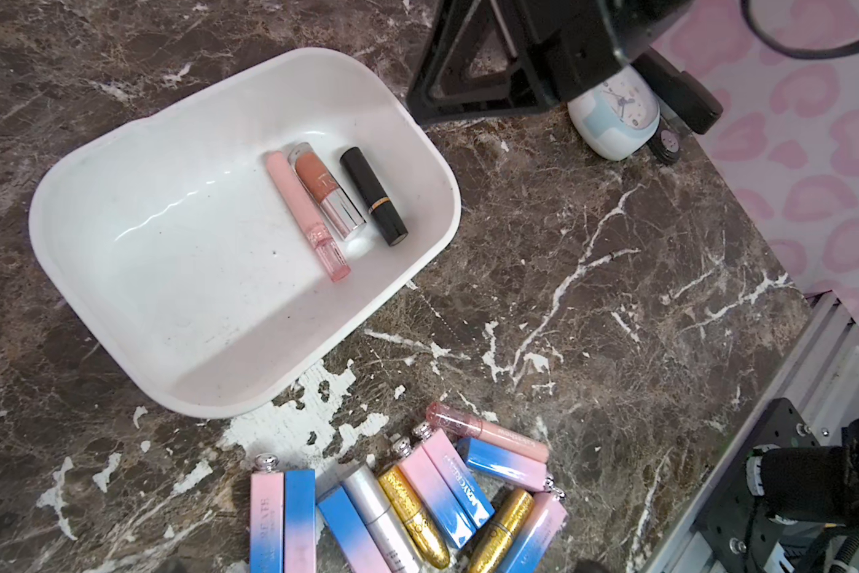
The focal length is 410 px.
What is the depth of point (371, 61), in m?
0.391
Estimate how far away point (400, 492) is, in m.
0.285
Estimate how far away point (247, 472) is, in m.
0.273
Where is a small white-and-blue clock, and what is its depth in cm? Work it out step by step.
Position in the image: (612, 115)
Edge pixels: (582, 139), (654, 95)
Apparent size = √((654 − 582)² + (139 − 95)²) = 84 px
Actual size ≈ 9.6 cm
Distance = focal length × actual size ÷ apparent size = 410 × 9.6 ÷ 84 = 46.9 cm
